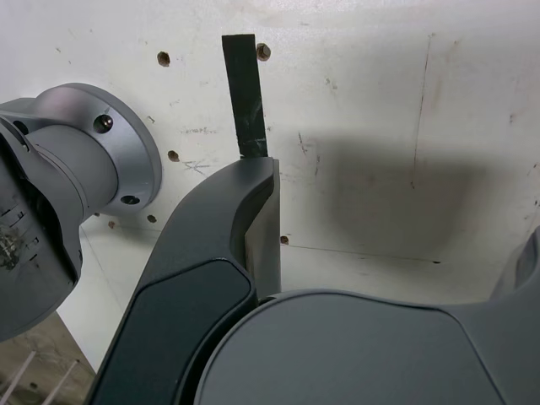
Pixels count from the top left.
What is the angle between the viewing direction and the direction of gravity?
37 deg

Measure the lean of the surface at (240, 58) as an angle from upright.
90 deg

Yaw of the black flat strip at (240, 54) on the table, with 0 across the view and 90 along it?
84 deg

